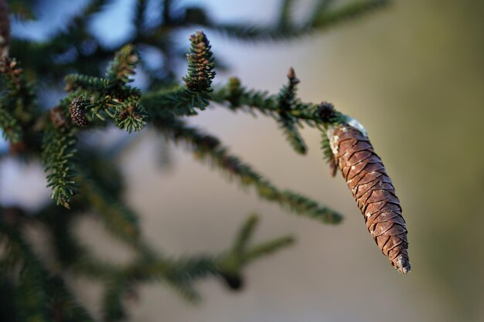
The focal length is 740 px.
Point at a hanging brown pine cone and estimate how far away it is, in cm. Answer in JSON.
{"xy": [370, 190], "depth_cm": 32.2}
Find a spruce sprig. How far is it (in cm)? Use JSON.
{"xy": [243, 170], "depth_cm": 42.0}
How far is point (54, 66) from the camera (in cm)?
47.5
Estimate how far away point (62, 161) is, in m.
0.34
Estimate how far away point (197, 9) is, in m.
0.49
